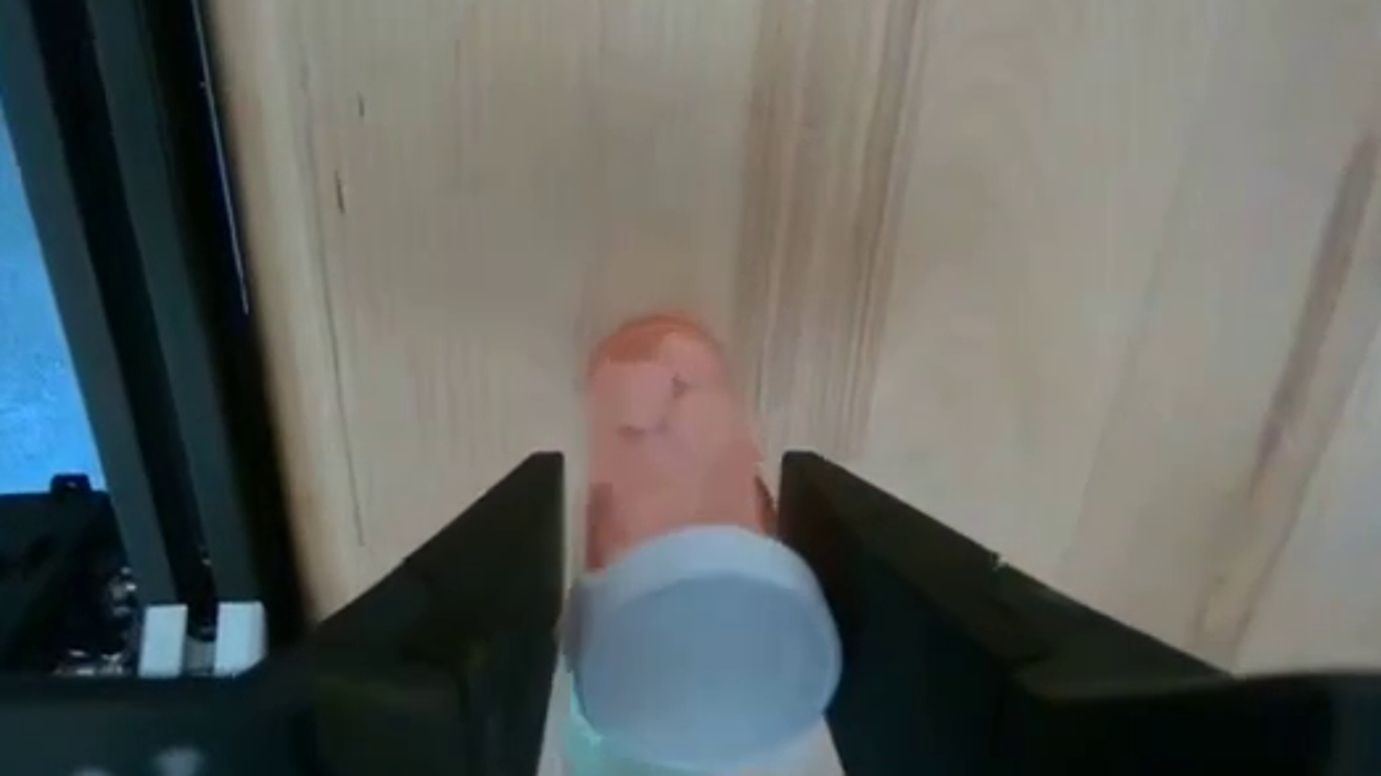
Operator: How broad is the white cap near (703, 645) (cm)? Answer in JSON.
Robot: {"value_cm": 2.5}
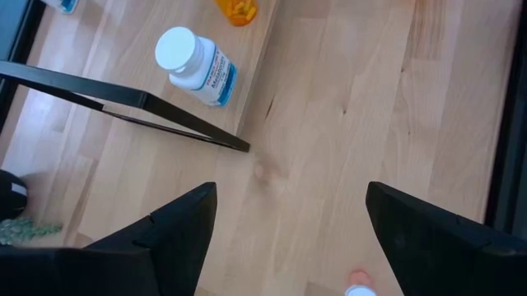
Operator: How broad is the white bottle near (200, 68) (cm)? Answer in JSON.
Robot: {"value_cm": 5.0}
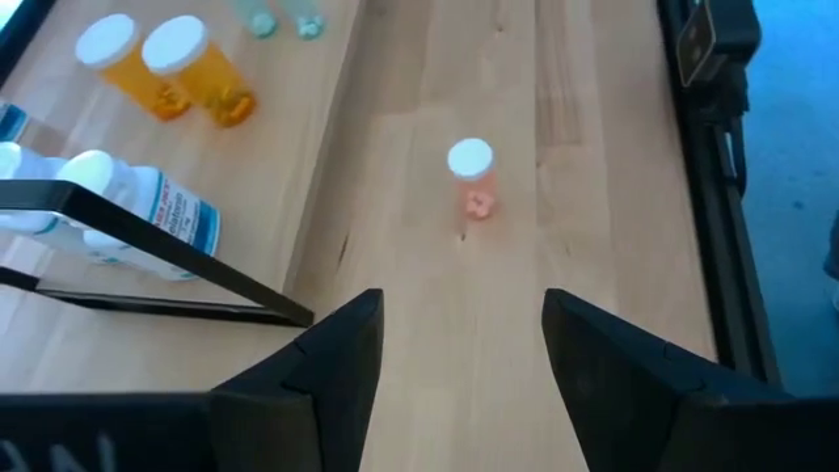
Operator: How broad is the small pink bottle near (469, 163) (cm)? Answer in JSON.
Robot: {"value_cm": 2.3}
